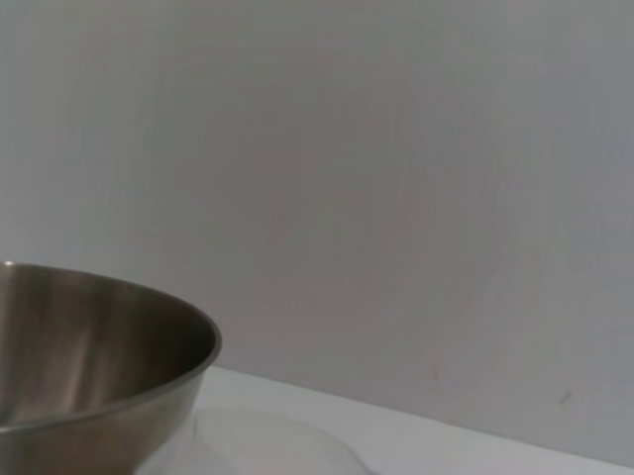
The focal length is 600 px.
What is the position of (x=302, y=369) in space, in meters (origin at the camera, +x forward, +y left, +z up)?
(0.453, 0.016, -0.099)

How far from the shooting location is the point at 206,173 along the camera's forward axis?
17.53 inches

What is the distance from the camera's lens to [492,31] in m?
0.371

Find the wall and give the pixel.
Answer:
[396,197]

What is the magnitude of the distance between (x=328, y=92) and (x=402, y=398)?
223 mm

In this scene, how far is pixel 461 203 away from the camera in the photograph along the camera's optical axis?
39.5cm

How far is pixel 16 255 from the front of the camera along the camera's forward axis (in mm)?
511

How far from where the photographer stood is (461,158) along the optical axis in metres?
0.390

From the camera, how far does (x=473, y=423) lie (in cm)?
42.3

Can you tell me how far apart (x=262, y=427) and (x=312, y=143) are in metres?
0.194

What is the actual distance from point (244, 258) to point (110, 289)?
0.133 meters

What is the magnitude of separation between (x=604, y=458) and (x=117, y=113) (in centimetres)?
42.3

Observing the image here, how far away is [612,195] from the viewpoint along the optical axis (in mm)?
369

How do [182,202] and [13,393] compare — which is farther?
[182,202]

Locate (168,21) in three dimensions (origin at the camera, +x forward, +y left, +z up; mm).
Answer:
(432, 110, 156)

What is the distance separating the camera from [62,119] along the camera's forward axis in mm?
471
